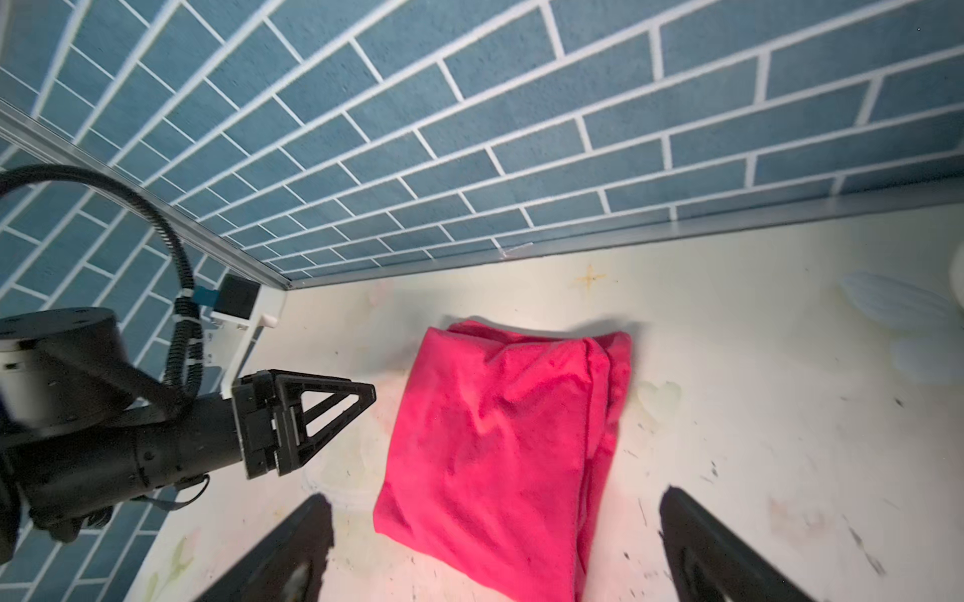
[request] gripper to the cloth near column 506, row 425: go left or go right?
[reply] Right.
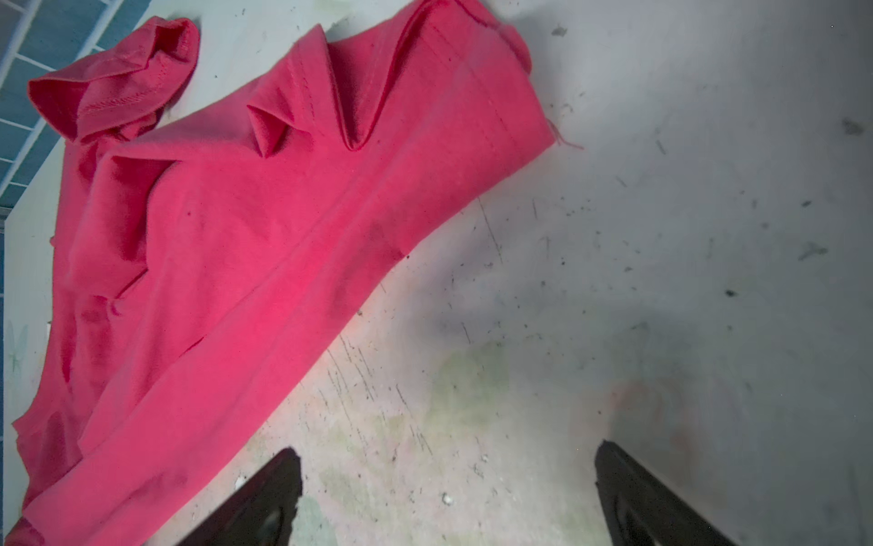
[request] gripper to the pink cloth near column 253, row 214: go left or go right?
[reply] Left.
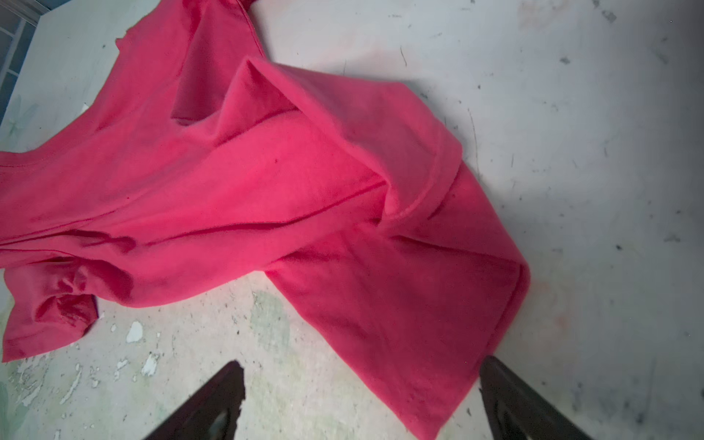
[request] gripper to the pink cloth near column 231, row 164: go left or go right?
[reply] Left.
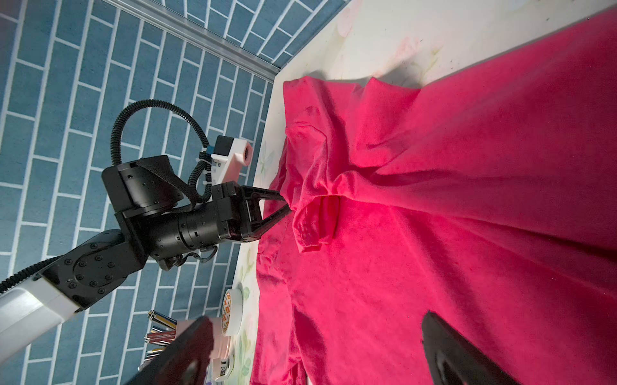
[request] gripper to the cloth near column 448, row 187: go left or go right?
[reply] Right.
